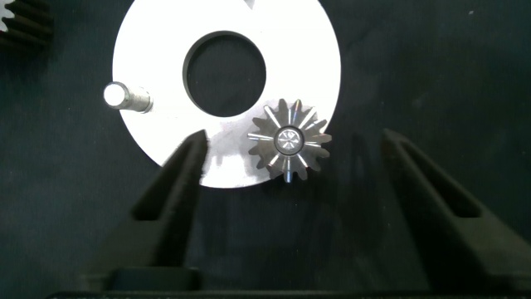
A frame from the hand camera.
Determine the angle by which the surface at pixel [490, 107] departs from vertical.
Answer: Approx. 90°.
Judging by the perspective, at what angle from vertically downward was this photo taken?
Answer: Approx. 6°.
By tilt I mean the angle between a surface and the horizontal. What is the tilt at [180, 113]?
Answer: Approx. 1°.
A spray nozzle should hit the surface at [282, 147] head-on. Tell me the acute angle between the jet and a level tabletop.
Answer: Approx. 81°.
